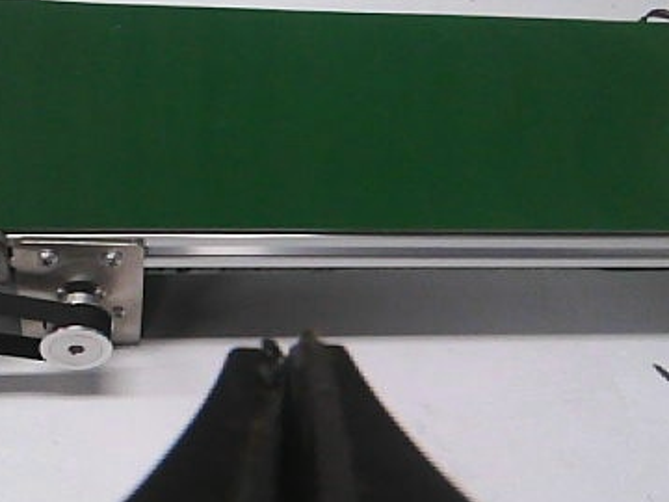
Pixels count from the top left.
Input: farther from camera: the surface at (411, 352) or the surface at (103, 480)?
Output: surface at (411, 352)
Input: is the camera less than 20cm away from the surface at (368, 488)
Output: Yes.
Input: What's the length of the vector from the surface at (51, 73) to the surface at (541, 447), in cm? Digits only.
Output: 26.8
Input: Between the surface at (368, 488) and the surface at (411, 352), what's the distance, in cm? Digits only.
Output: 33.9
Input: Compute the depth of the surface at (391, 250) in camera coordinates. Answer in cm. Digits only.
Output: 37.2
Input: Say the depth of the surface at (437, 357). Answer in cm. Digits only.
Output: 42.0
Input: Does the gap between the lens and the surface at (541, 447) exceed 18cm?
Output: Yes.
